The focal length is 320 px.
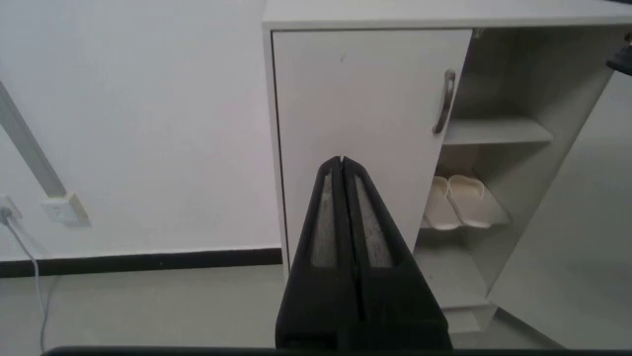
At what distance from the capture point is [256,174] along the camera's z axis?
959mm

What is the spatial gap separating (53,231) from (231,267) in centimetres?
57.9

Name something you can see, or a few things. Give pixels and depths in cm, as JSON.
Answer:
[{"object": "closed white door", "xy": [370, 129], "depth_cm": 52.9}]

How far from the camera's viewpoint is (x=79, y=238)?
1.067 metres

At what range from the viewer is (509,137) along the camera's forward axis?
0.681 metres

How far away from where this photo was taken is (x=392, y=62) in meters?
0.467

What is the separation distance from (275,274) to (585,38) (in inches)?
40.94

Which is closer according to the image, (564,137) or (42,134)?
(564,137)

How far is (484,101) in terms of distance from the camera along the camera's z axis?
825mm

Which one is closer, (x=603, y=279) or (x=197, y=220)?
(x=603, y=279)

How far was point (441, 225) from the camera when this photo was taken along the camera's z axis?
2.553 ft

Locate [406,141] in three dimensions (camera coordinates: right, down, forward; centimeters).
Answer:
(15.5, -6.6, 55.2)

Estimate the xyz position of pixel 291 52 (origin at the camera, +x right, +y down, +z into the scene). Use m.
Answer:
(-0.032, -0.175, 0.442)

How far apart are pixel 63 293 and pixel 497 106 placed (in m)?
1.467

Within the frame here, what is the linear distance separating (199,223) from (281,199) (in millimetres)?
586

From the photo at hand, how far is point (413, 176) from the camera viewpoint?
0.601m

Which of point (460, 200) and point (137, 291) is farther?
point (137, 291)

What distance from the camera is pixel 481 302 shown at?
0.913m
